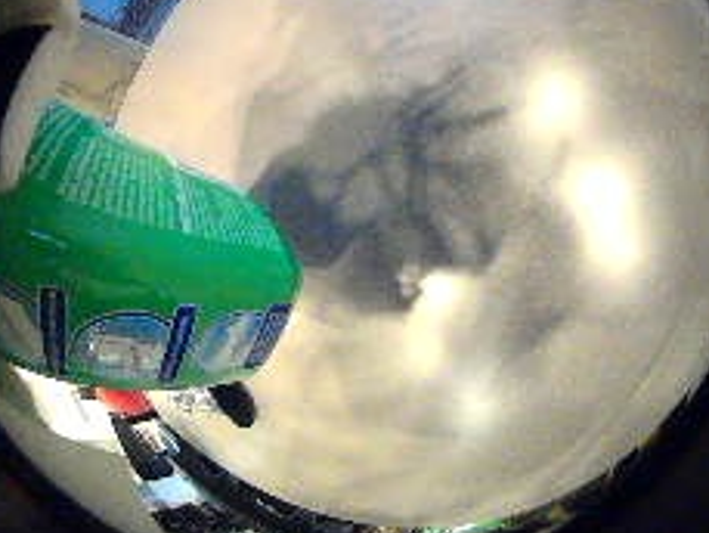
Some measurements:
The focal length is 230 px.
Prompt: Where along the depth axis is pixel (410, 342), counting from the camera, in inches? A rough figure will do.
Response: 5 inches

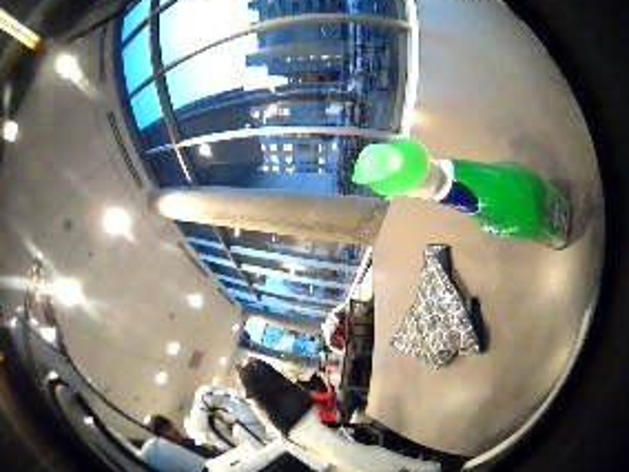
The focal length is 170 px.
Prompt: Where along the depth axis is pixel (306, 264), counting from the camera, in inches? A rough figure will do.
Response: 148 inches

